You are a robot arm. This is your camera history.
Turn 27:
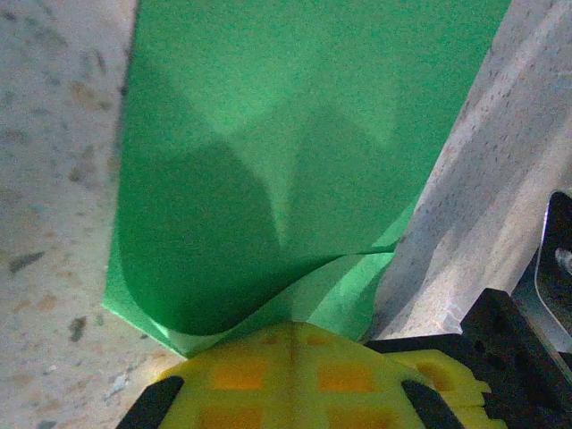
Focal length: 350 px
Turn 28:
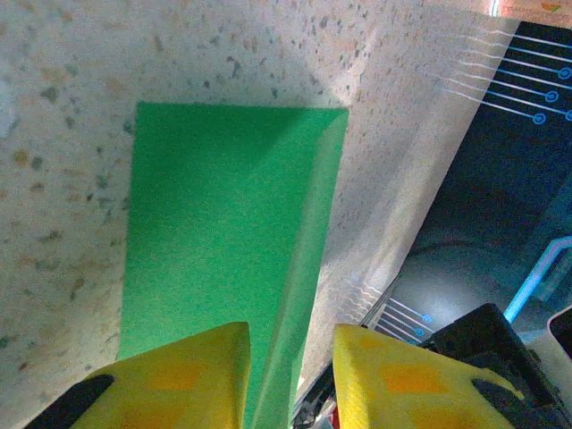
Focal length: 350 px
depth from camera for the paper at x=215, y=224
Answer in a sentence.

Measured from the camera, the paper at x=215, y=224 is 9.7 cm away.

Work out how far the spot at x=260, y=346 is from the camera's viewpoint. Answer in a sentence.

In this image, the depth of the spot at x=260, y=346 is roughly 17.4 cm.

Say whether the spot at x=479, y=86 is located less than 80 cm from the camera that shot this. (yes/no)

Yes

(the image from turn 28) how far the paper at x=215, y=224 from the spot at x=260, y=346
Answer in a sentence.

The actual distance between the paper at x=215, y=224 and the spot at x=260, y=346 is close to 10.0 cm.

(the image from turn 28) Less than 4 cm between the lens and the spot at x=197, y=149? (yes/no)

No

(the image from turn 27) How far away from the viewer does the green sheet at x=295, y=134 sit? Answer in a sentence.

The green sheet at x=295, y=134 has a depth from the camera of 6.4 cm.

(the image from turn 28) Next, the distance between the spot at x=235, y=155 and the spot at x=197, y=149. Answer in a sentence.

The 3D distance between the spot at x=235, y=155 and the spot at x=197, y=149 comes to 1.4 cm.

